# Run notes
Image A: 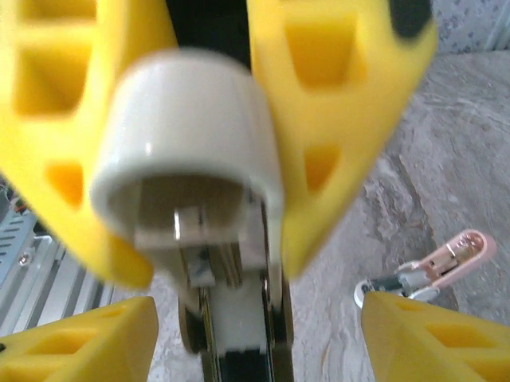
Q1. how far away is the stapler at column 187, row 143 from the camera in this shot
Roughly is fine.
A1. 29 millimeters

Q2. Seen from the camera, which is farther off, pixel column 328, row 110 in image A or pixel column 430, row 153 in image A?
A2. pixel column 430, row 153 in image A

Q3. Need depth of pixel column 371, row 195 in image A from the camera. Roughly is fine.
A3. 356 millimeters

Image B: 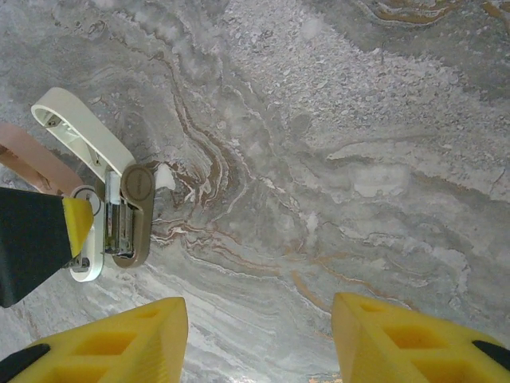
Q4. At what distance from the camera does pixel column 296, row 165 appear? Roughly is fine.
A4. 163 millimeters

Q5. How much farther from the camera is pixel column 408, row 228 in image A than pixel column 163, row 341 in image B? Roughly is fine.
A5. 249 millimeters

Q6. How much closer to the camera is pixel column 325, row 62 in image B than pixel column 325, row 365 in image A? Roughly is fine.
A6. 74 millimeters

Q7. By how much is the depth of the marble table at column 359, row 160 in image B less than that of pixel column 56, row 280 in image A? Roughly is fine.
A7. 153 millimeters

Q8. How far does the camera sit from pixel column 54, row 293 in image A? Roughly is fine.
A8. 293 millimeters

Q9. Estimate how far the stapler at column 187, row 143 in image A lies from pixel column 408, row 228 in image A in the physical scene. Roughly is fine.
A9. 340 millimeters

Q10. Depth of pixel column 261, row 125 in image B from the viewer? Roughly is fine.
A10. 176 millimeters

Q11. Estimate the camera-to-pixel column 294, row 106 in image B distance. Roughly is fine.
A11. 168 millimeters

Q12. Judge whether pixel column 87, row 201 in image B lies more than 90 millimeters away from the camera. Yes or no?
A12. yes

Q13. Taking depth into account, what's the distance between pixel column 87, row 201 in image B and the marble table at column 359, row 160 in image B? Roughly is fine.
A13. 160 millimeters

